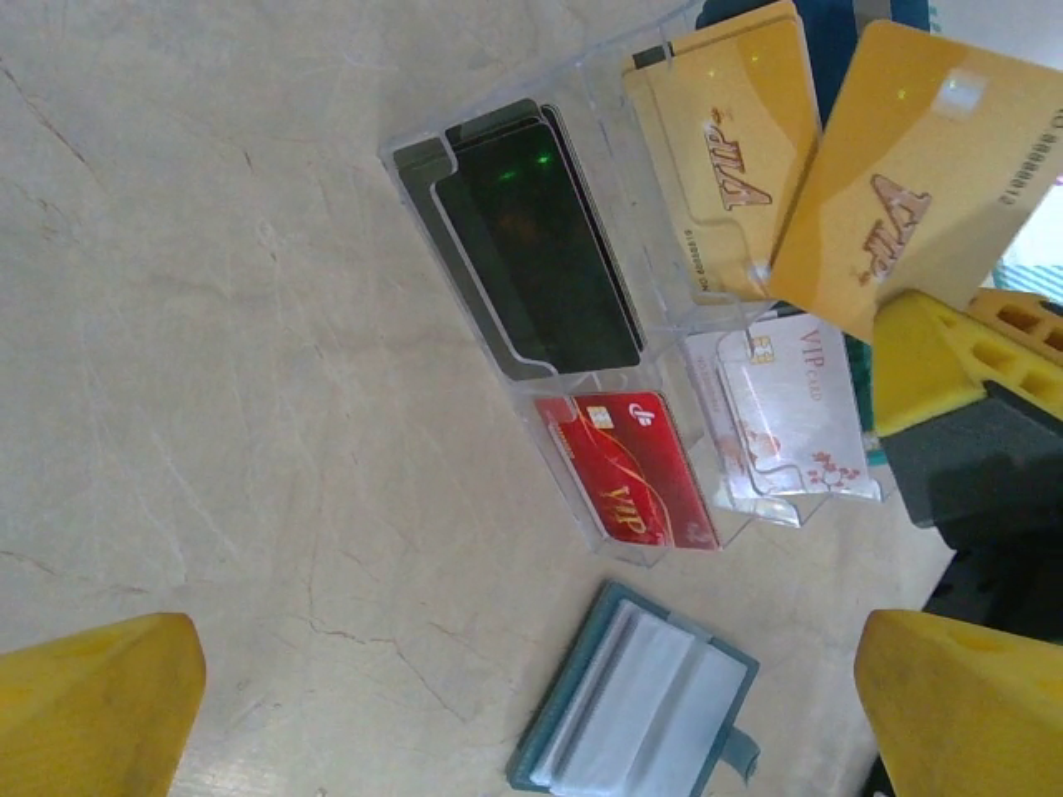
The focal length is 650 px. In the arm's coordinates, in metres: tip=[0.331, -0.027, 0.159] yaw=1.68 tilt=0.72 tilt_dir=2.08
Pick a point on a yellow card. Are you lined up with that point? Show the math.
Yellow card: pixel (939, 158)
Spot straight below the gripper: (235, 449)
Error right in the image ≈ 0.139 m
Error up in the image ≈ 0.080 m
Image right, in the arm's axes = (cos(yaw), sin(yaw)) = (cos(1.68), sin(1.68)) = (-0.109, 0.994)
Image up, in the arm's axes = (-sin(yaw), cos(yaw)) = (-0.994, -0.109)
Move = error right × image right + error up × image up = 0.139 × (-0.109, 0.994) + 0.080 × (-0.994, -0.109) = (-0.095, 0.129) m
Target = tip + move = (0.331, -0.027) + (-0.095, 0.129) = (0.236, 0.102) m
Distance to move = √((-0.095)² + 0.129²) = 0.160 m
Lined up (within 0.02 m)? 0.160 ≥ 0.02, so no
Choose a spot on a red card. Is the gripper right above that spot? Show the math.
Red card: pixel (622, 447)
Spot straight below the gripper: (235, 449)
Error right in the image ≈ 0.133 m
Error up in the image ≈ -0.015 m
Image right, in the arm's axes = (cos(yaw), sin(yaw)) = (cos(1.68), sin(1.68)) = (-0.109, 0.994)
Image up, in the arm's axes = (-sin(yaw), cos(yaw)) = (-0.994, -0.109)
Move = error right × image right + error up × image up = 0.133 × (-0.109, 0.994) + (-0.015) × (-0.994, -0.109) = (0.000, 0.134) m
Target = tip + move = (0.331, -0.027) + (0.000, 0.134) = (0.331, 0.107) m
Distance to move = √(0.000² + 0.134²) = 0.134 m
Lined up (within 0.02 m)? 0.134 ≥ 0.02, so no
